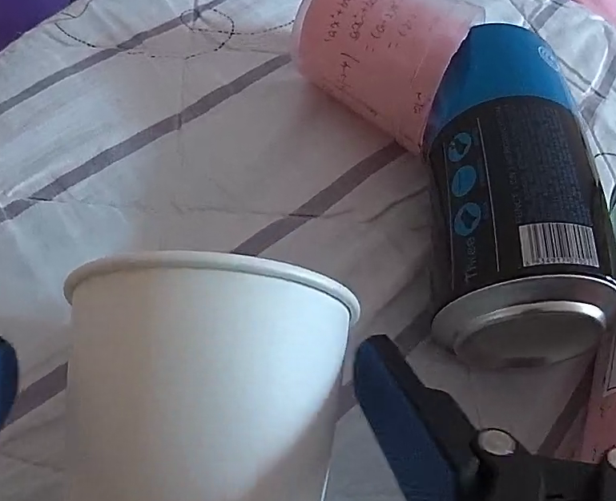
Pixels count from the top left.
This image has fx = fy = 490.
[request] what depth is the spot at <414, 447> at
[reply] The spot at <414, 447> is at a depth of 8.9 cm.
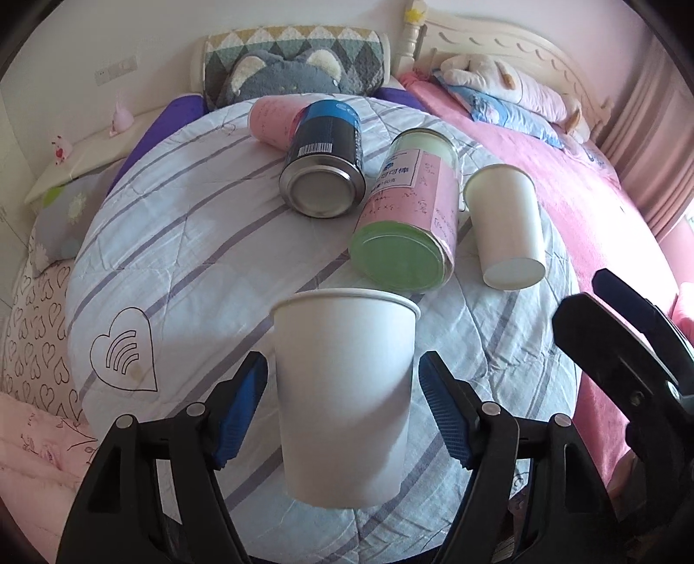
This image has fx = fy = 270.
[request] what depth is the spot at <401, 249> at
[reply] The spot at <401, 249> is at a depth of 14.8 cm.
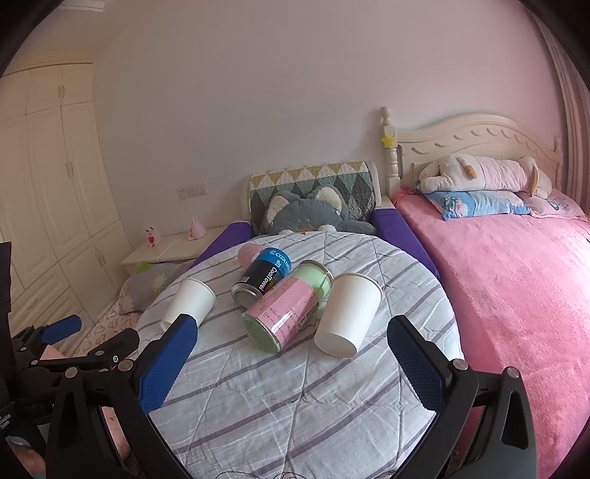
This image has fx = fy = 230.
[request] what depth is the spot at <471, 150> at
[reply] The spot at <471, 150> is at a depth of 94.9 cm.
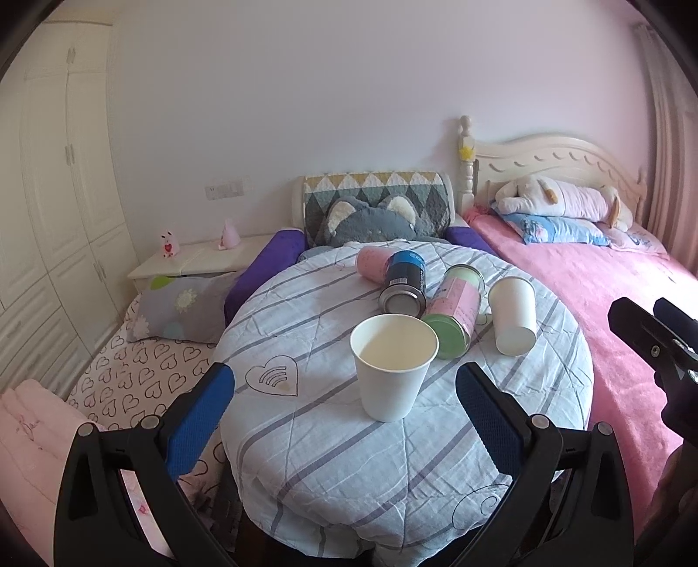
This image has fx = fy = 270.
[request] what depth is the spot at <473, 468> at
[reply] The spot at <473, 468> is at a depth of 17.3 cm.
